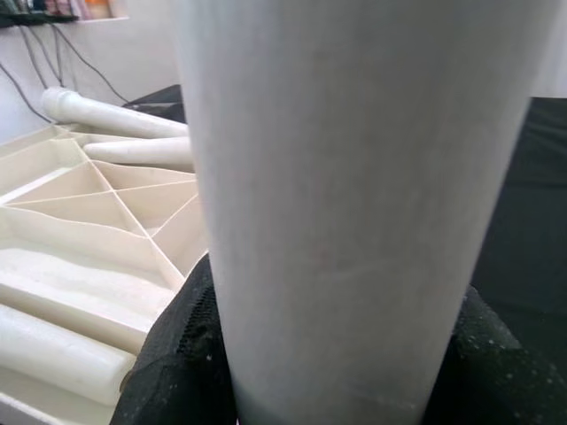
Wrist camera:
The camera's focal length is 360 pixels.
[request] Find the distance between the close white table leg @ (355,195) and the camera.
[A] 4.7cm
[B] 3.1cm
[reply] [A]
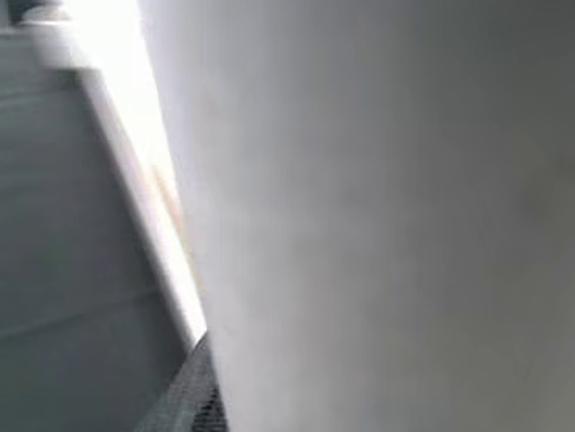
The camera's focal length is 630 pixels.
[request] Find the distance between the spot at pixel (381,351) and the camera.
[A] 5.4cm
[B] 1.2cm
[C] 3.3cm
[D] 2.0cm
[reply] [A]
